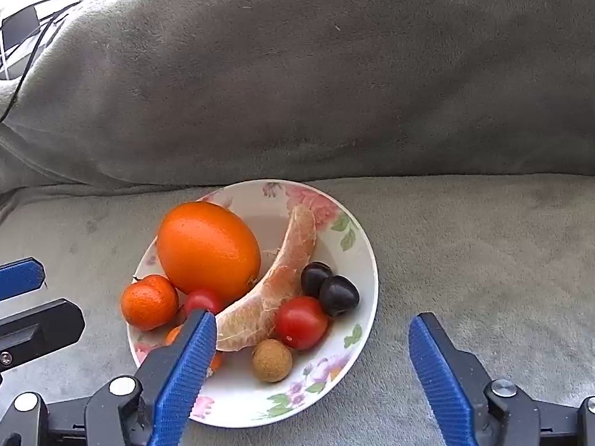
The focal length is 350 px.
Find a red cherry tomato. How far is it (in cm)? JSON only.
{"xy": [302, 323], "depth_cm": 20.2}
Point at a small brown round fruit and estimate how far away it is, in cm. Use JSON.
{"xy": [271, 356], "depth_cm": 19.6}
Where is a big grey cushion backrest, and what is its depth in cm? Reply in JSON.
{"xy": [404, 46], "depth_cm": 18.7}
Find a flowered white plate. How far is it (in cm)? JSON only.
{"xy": [232, 398], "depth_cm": 19.5}
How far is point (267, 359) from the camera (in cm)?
19.6
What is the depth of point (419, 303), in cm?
22.5
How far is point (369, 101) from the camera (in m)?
0.229
